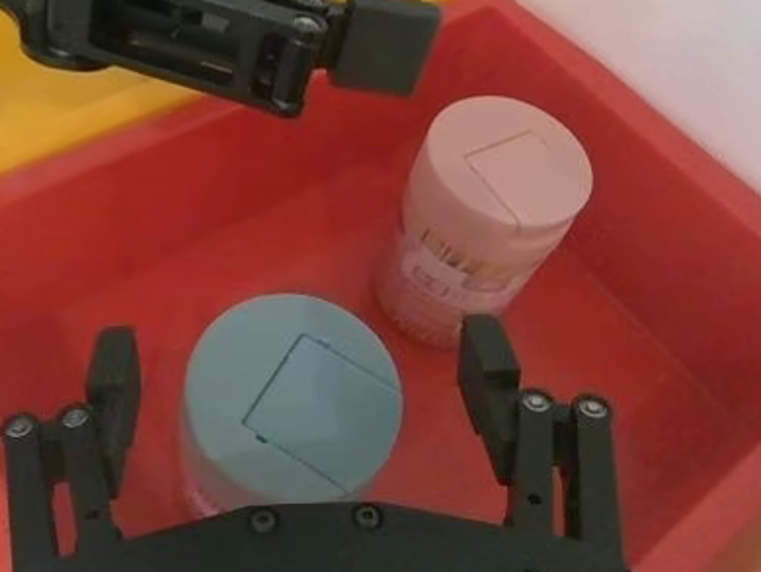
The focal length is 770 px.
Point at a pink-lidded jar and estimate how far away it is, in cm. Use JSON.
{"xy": [490, 188], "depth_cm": 21.7}
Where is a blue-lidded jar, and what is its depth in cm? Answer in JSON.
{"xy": [289, 391], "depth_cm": 17.0}
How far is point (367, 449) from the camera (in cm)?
16.5
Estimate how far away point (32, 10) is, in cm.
14.1
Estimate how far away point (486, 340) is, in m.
0.16
